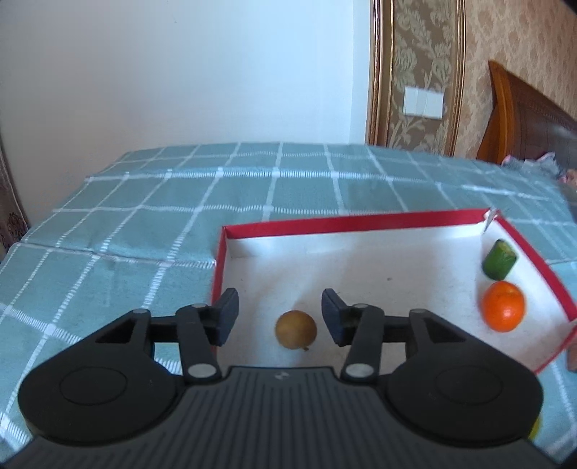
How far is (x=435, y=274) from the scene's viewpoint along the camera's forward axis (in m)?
0.219

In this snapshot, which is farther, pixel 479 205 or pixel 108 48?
pixel 108 48

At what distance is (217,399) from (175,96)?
0.769 m

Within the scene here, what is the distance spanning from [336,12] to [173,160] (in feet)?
2.076

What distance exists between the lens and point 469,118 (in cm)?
82.9

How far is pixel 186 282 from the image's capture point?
0.222 metres

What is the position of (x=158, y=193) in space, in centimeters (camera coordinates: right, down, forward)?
(-18.0, -5.1, 36.6)

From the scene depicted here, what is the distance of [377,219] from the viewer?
247 mm

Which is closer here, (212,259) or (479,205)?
(212,259)

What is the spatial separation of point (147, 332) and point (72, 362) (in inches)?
1.22

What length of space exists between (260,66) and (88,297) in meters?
0.692

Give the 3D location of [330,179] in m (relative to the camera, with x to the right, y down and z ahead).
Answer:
(0.075, -0.072, 0.397)

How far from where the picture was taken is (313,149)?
0.518 m

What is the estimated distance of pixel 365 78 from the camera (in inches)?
25.98

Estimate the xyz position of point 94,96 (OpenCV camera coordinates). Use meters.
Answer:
(-0.541, -0.381, 0.572)

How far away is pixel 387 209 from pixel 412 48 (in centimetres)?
63.8

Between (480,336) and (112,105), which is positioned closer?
(480,336)

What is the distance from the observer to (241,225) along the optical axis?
23.3 centimetres

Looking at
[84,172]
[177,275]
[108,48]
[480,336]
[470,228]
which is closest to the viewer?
[480,336]

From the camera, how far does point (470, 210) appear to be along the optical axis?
257mm

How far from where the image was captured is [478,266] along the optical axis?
225 millimetres

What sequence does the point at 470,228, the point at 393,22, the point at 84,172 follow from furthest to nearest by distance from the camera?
the point at 84,172 → the point at 393,22 → the point at 470,228

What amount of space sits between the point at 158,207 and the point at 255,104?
0.501 metres
